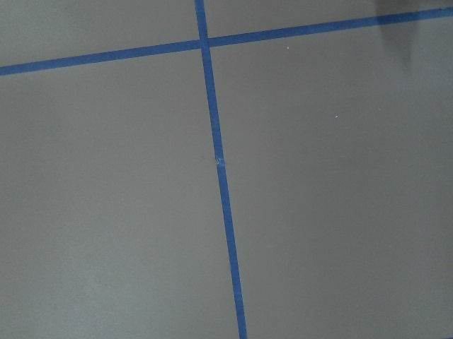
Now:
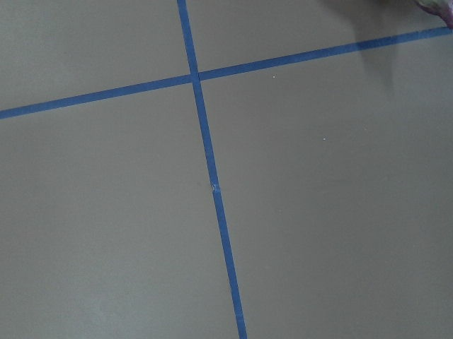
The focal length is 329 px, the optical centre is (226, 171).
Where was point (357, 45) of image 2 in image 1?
[377, 19]
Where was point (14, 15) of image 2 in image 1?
out of view
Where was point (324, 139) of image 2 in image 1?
[336, 117]
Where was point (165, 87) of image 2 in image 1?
[172, 52]
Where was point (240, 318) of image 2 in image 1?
[238, 296]
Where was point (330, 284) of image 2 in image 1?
[331, 265]
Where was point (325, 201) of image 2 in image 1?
[332, 181]
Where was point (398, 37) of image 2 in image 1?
[420, 13]
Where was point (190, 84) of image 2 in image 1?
[199, 50]
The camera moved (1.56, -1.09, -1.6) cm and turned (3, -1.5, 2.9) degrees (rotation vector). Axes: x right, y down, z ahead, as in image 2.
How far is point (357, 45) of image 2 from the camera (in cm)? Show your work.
In image 1: (377, 19)
Lens distortion: small
Corrected for the turn = (377, 19) rotated by (-3, 1.5, -2.9) degrees = (377, 30)
Parallax in x = 377 - 357 = 20 px
Pixels from centre = 377 - 226 = 151 px
Depth = (focal length * move right - pixels from centre * move ahead) / parallax = (329 * 1.56 - 151 * (-1.6)) / 20 = (513.24 - (-241.6)) / 20 = 754.84 / 20 = 37.7 cm
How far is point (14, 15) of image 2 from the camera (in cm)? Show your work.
In image 1: out of view, so can't triangulate
Depth by eye ~ 39.1 cm
